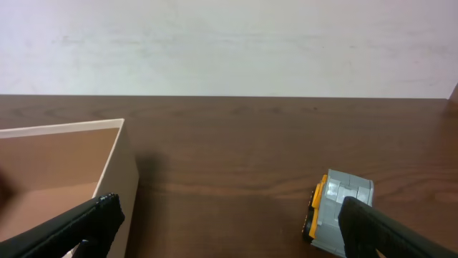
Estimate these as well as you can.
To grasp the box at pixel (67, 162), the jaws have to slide left.
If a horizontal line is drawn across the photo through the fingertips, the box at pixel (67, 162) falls above it.
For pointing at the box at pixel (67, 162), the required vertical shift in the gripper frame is down.
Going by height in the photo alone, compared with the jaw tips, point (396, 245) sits lower.
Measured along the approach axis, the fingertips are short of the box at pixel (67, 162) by 7 in.
